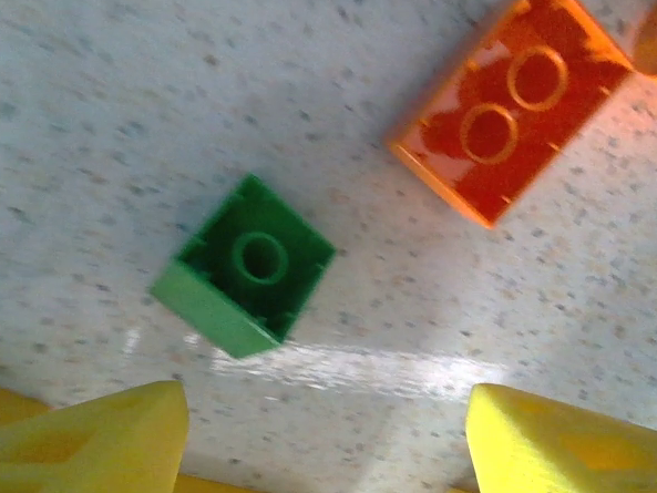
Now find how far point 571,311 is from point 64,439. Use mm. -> It's about 139mm.
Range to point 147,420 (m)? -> 0.075m or so.
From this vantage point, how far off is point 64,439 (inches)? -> Maybe 2.8in.
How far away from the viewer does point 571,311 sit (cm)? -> Around 13.8cm.
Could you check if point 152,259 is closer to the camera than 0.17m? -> yes
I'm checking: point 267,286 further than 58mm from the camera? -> yes
